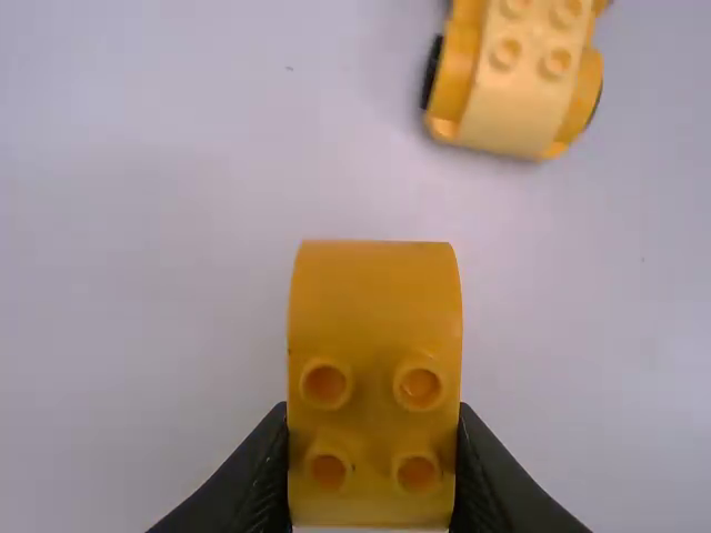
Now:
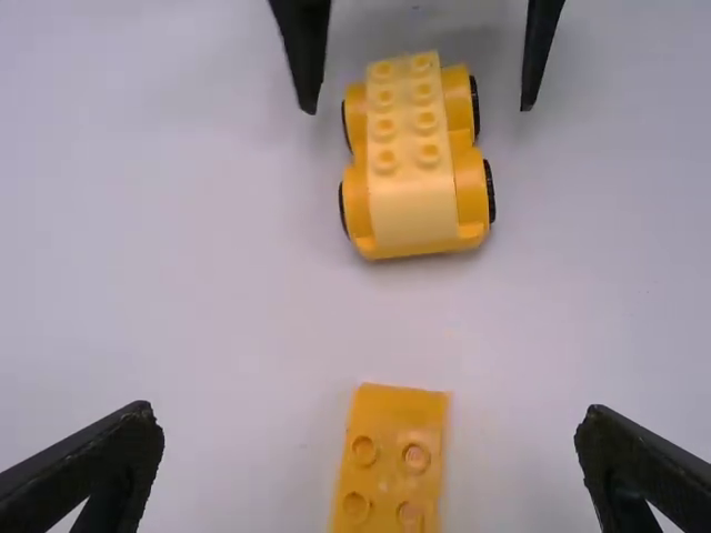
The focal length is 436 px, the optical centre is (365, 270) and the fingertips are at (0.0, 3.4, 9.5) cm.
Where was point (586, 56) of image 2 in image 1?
out of view
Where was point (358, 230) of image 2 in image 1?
[442, 111]
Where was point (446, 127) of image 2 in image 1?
[586, 27]
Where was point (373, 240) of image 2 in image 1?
[456, 129]
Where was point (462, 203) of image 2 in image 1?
[562, 123]
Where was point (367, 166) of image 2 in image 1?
[482, 44]
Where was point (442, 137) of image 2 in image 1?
[578, 42]
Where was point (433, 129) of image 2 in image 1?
[573, 25]
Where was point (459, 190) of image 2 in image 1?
[568, 113]
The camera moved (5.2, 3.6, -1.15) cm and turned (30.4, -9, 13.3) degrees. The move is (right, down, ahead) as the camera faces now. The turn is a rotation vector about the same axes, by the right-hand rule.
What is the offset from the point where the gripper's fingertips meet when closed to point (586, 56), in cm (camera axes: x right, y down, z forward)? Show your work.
In image 1: out of view, so can't triangulate
Depth ≈ 21.4 cm
Right of the camera ≈ 11.0 cm
Down from the camera ≈ -10.7 cm
Offset = (right, down, depth) - fingertips = (11.0, -10.7, 21.4) - (0.0, 3.4, 9.5) = (11.0, -14.1, 11.9) cm
Between the fingers? no
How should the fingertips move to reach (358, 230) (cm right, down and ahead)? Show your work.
In image 1: (442, 111)
Lens distortion: small
Without the rotation = (442, 111) rotated by (-30.4, 9, -13.3) degrees = (498, 326)
Shift in x = 498 - 358 = 140 px
Pixels from centre = 498 - 365 = 133 px
Depth = (focal length × move right - pixels from centre × move ahead) / shift = (436 × 5.2 - 133 × (-1.15)) / 140 = (2267.2 - (-152.95)) / 140 = 2420.15 / 140 = 17.3 cm
Right of the camera = (x - centre x) × depth / focal length = (358 - 365) × 17.3 / 436 = -0.3 cm
Down from the camera = (y - centre y) × depth / focal length = (230 - 270) × 17.3 / 436 = -1.6 cm
Offset = (right, down, depth) - fingertips = (-0.3, -1.6, 17.3) - (0.0, 3.4, 9.5) = (-0.3, -5.0, 7.8) cm
Between the fingers? no
